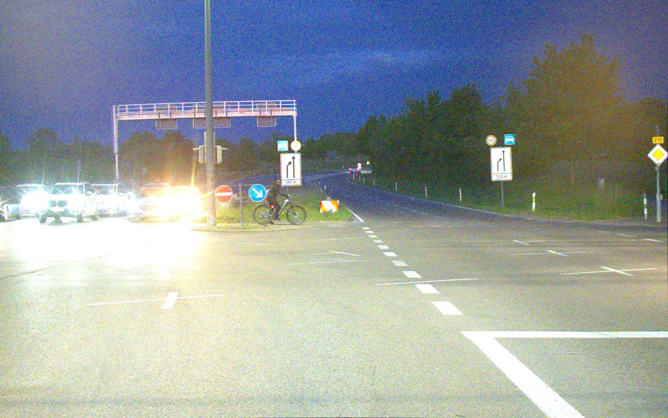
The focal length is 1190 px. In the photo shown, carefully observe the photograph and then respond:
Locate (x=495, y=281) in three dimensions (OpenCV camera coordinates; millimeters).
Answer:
(2673, 1240, 19509)

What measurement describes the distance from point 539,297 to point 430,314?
2.93m

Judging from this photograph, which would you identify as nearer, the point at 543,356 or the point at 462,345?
the point at 543,356

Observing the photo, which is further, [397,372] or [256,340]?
[256,340]

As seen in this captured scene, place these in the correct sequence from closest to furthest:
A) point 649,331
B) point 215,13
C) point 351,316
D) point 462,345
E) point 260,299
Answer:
point 462,345
point 649,331
point 351,316
point 260,299
point 215,13

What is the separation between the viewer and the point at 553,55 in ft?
232

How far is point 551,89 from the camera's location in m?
71.1

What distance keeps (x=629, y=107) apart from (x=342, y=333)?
59073 mm

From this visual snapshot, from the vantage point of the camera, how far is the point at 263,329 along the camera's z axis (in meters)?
12.7

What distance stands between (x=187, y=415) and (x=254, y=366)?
212 cm

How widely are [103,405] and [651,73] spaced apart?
3857 centimetres

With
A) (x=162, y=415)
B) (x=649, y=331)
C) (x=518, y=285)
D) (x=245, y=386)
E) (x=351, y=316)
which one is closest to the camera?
(x=162, y=415)

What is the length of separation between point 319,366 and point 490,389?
1.77 m

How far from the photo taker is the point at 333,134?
73.0 metres

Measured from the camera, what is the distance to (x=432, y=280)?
19.6m

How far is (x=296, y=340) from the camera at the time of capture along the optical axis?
11.8 meters

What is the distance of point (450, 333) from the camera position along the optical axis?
1256 cm

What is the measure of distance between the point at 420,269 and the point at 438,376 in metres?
12.6

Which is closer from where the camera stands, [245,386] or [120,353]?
[245,386]

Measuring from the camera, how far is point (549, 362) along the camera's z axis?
10.4 m

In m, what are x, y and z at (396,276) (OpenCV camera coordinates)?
(1.12, 1.22, 20.56)

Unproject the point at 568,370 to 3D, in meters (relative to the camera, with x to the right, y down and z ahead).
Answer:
(1.98, 1.38, 9.98)

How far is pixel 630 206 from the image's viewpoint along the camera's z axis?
49.9m
